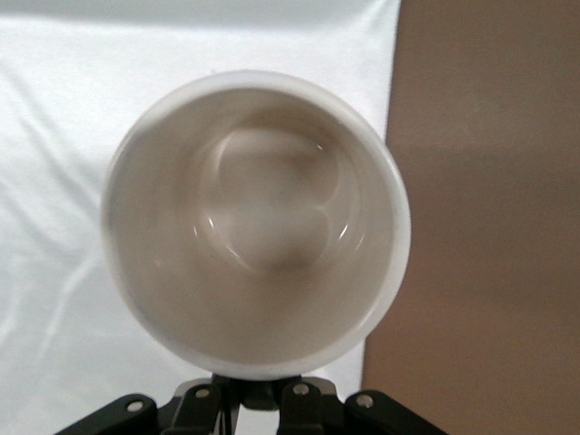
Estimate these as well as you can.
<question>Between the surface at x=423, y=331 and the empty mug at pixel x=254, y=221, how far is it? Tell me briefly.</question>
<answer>About 23.9 cm apart.</answer>
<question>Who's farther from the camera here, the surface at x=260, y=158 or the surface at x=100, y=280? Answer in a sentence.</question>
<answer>The surface at x=100, y=280 lies farther out.</answer>
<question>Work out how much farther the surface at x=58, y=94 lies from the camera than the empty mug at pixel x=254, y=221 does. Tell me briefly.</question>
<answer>Around 14.7 cm deeper.</answer>
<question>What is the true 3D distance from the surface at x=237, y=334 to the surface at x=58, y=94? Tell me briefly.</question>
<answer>Around 31.2 cm.</answer>
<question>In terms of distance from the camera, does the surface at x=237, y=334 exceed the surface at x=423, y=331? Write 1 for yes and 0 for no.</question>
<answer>0</answer>
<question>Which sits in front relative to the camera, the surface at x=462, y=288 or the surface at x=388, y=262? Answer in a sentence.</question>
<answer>Pretty sure it's the surface at x=388, y=262.</answer>
